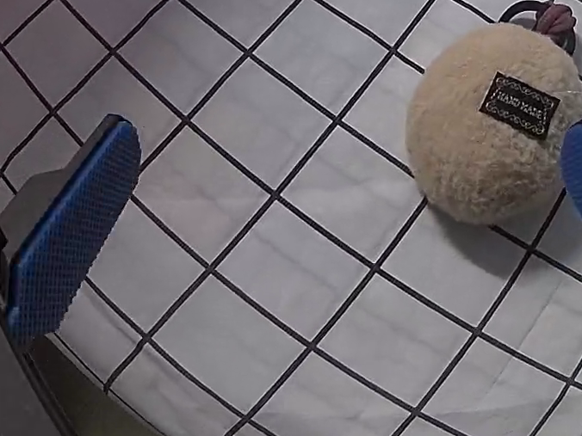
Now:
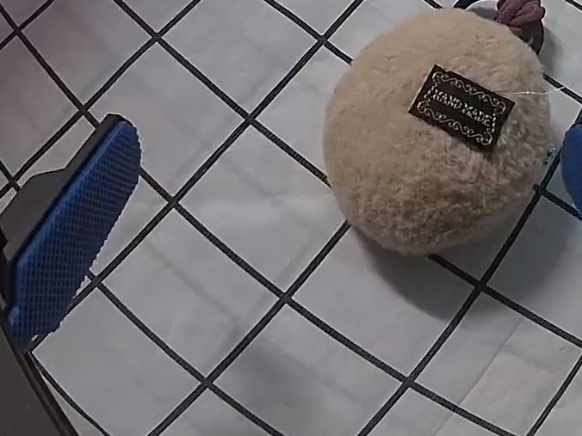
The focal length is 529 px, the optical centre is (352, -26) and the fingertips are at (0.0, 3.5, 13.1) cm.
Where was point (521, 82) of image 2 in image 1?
[564, 83]
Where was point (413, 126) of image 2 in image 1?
[483, 121]
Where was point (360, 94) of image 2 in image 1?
[439, 97]
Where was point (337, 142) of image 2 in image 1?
[422, 136]
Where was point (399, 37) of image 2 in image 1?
[464, 49]
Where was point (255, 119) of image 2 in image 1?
[341, 120]
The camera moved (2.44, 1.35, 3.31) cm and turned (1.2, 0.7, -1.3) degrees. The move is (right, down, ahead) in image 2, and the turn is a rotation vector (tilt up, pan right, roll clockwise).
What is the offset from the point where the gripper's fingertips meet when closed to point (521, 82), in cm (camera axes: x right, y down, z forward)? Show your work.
Match in image 1: (564, 83)
Lens distortion: too large to triangulate
Estimated depth ~ 14.1 cm
Right of the camera ~ 4.7 cm
Down from the camera ~ 3.0 cm
From the fingertips = (right, down, depth) - fingertips = (4.7, 3.0, 14.1) - (0.0, 3.5, 13.1) = (4.7, -0.5, 1.0) cm
Would the fingertips close on that exact spot? maybe
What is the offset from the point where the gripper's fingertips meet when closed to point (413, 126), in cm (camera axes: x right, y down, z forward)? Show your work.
Match in image 1: (483, 121)
Lens distortion: too large to triangulate
Estimated depth ~ 13.3 cm
Right of the camera ~ 1.6 cm
Down from the camera ~ 4.0 cm
From the fingertips = (right, down, depth) - fingertips = (1.6, 4.0, 13.3) - (0.0, 3.5, 13.1) = (1.6, 0.5, 0.2) cm
Would the fingertips close on that exact spot? yes
